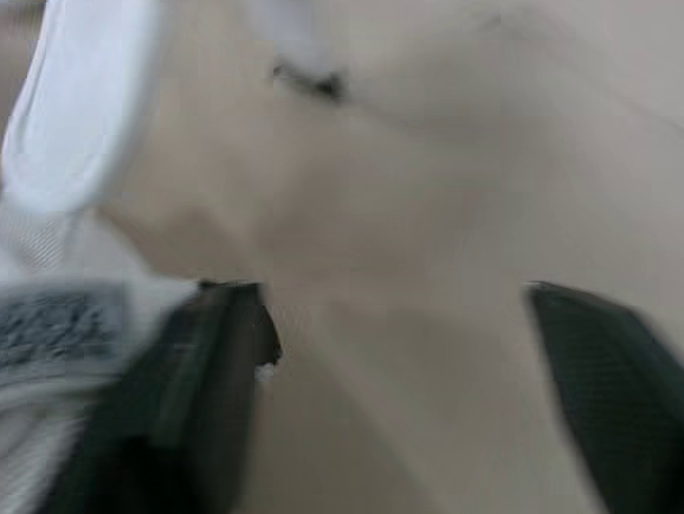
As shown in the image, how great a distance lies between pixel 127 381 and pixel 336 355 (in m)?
0.070

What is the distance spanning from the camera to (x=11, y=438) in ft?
0.245

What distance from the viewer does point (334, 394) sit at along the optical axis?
0.120 m

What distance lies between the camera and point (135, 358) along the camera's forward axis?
0.212 feet

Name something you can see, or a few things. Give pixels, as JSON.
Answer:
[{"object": "strap", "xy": [76, 119]}]

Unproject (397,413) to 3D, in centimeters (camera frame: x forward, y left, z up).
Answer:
(11.5, -1.4, -3.9)

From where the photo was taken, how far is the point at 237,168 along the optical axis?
0.162m

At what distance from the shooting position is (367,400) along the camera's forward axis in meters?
0.119

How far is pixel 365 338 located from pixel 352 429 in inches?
0.94

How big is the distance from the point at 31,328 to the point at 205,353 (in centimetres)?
2.8

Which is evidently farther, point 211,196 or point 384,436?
point 211,196

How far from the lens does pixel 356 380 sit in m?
0.122

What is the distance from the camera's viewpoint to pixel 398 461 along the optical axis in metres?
0.110

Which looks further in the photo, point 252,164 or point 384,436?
point 252,164

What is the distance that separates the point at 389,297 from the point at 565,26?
0.128m

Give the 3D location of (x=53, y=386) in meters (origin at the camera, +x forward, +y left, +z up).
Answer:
(0.069, 0.043, -0.019)

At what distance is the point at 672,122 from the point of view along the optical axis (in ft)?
0.476
